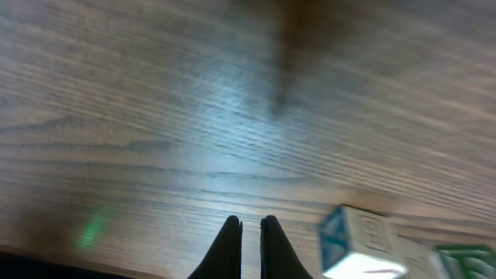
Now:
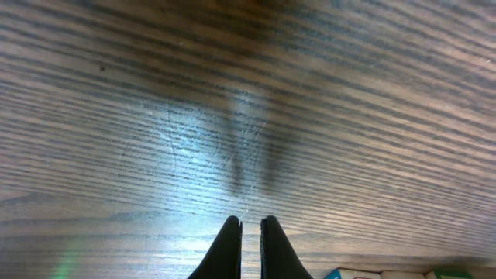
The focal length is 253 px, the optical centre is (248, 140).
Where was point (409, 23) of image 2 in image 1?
out of view
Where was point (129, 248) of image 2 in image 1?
[145, 182]
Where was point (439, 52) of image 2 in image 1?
out of view
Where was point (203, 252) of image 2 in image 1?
[209, 191]
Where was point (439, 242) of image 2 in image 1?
[441, 199]
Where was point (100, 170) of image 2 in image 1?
[121, 93]
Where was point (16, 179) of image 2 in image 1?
[56, 100]
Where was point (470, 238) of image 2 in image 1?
[474, 197]
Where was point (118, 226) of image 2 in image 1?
[136, 156]
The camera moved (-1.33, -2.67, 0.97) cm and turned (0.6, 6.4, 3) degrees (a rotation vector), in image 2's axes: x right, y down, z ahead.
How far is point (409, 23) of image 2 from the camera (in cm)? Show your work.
Same point in image 1: out of view, so can't triangulate
Estimated depth ≈ 6.1 cm
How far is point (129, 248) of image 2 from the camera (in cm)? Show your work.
Same point in image 1: (145, 182)
Lens distortion: small
With the camera's turn undone = (145, 182) rotated by (-0.6, -6.4, -3) degrees = (113, 193)
Shift in y = 193 − 248 = -55 px
Pixels from centre = 193 − 140 = 53 px
Depth = (focal length × move down − pixels from centre × move ahead) ÷ shift = (253 × (-2.67) − 53 × 0.97) ÷ (-55) = (-675.51 − 51.41) ÷ (-55) = -726.92 ÷ (-55) = 13.2 cm
